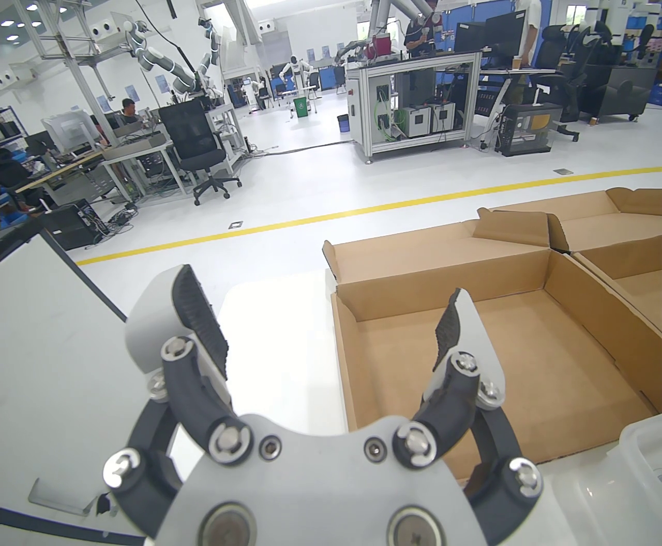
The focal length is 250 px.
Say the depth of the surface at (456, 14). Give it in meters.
2.65m.
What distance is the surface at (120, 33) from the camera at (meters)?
It's 2.88m away.
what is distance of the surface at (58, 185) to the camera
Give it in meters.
Looks like 2.72m.
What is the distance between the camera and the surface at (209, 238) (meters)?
Approximately 2.19m.
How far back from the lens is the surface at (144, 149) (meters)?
It's roughly 2.88m from the lens.
